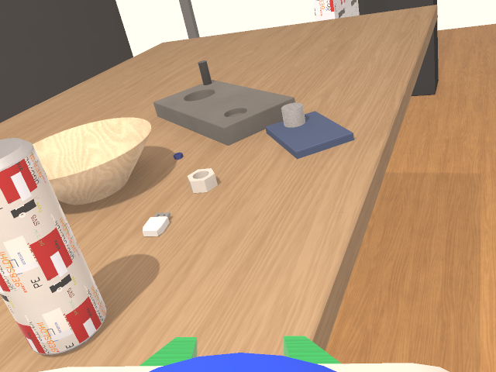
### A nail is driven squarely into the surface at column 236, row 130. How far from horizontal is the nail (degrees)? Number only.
0

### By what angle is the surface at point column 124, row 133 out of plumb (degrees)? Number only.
39

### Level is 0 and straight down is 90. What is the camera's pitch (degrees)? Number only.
27

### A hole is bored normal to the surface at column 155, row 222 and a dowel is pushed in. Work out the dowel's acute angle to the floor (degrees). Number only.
89

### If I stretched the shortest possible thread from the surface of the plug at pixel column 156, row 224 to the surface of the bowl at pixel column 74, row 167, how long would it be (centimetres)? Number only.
7

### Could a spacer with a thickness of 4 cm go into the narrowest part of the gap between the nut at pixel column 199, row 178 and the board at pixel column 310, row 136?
Yes.

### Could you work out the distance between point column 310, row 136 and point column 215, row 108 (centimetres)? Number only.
16

